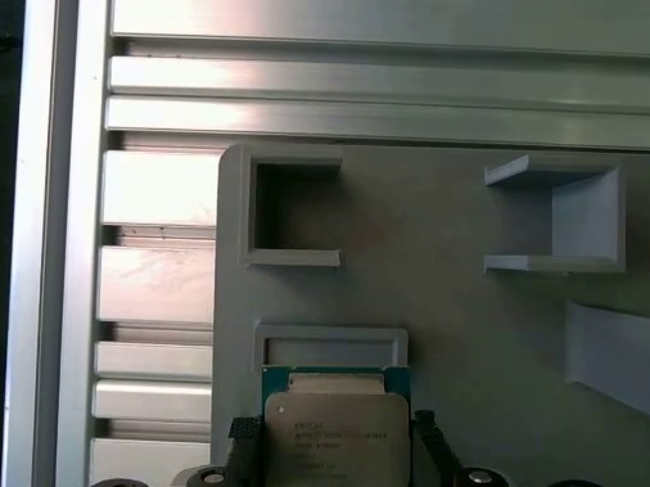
The surface at 4,147 is further than the surface at 54,86 by how much, in metres?
=> 0.846 meters.
how far away is the surface at 591,292 from the camera in this shot
Use metres.
=> 0.209 meters.
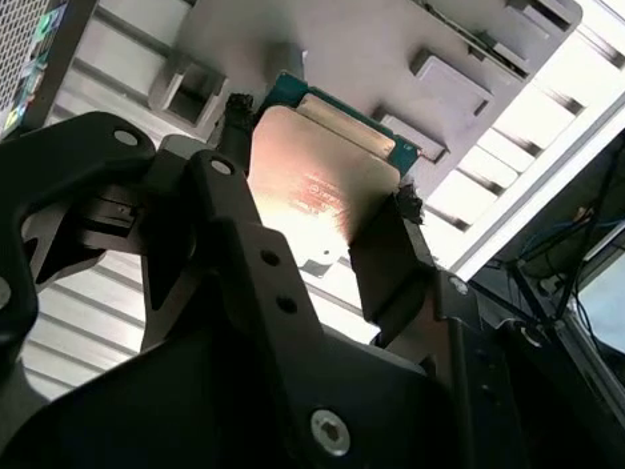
how far away is the surface at 351,404 from the camera in this shot
Use metres.
=> 0.070 meters.
